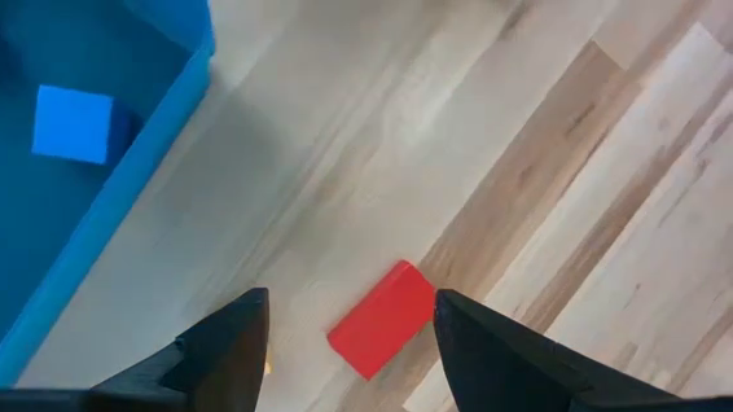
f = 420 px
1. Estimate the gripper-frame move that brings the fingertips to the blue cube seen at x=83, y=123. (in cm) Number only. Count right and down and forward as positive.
-11.2, -4.0, 8.6
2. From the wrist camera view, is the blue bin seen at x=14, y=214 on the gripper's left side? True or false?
True.
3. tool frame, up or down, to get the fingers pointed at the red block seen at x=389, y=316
down
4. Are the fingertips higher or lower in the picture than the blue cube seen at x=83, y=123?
Lower.
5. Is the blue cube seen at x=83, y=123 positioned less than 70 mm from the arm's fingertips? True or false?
False.
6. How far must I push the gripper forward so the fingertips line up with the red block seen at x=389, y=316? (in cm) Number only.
9.6
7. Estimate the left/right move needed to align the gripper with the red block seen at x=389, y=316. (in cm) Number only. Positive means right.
2.5
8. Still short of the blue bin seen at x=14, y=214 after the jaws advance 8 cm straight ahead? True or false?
True.
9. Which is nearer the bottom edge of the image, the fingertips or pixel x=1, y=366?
Pixel x=1, y=366.
